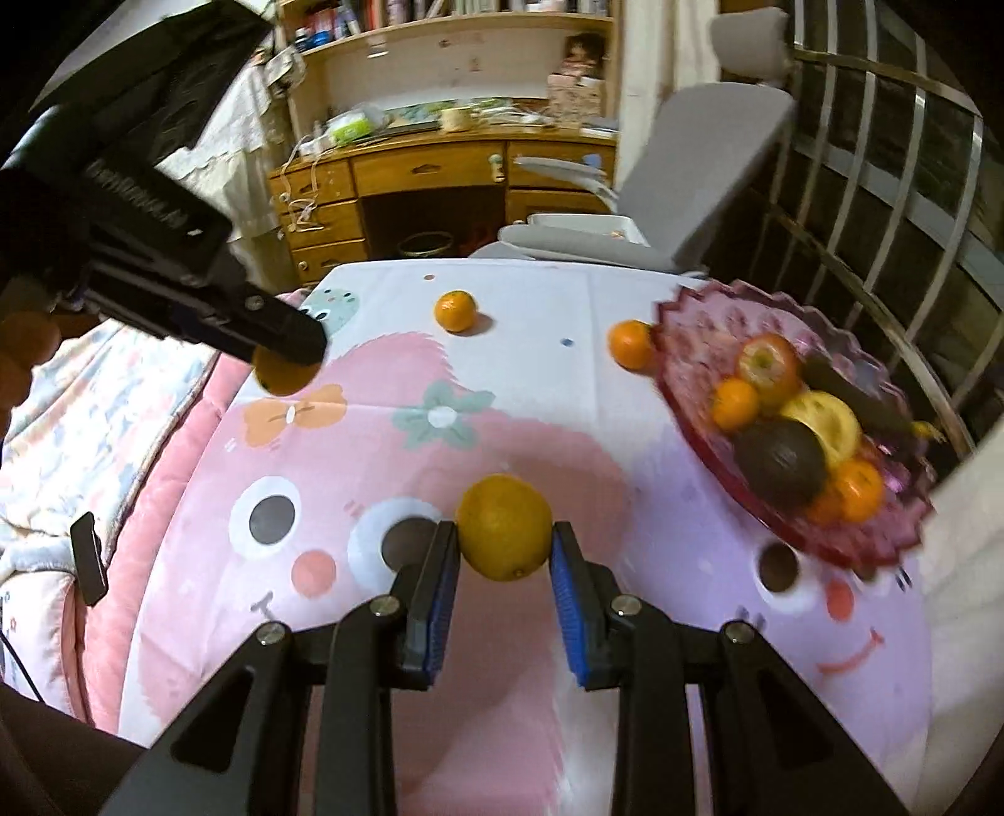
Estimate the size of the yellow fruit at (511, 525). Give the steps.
True span ~ 2.8 cm
Opposite edges: (458, 535), (551, 519)
Span in the image = sqrt((551 - 458)**2 + (535 - 519)**2) = 94 px
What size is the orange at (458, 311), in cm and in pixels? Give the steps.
True span ~ 4.0 cm
Opposite edges: (433, 311), (477, 311)
Span in the image = 477 - 433 = 44 px
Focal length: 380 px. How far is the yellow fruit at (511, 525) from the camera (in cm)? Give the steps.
Distance from the camera = focal length * true span / span in the image = 380 * 2.8 / 94 = 11.3 cm
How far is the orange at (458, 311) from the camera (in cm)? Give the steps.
Distance from the camera = focal length * true span / span in the image = 380 * 4.0 / 44 = 34.5 cm
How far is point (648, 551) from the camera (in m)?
0.219
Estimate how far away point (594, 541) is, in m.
0.226
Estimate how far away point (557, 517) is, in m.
0.238
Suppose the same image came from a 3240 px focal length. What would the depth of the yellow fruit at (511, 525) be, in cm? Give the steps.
Distance from the camera = focal length * true span / span in the image = 3240 * 2.8 / 94 = 96.5 cm
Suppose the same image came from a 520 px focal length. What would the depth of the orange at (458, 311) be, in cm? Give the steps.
Distance from the camera = focal length * true span / span in the image = 520 * 4.0 / 44 = 47.3 cm
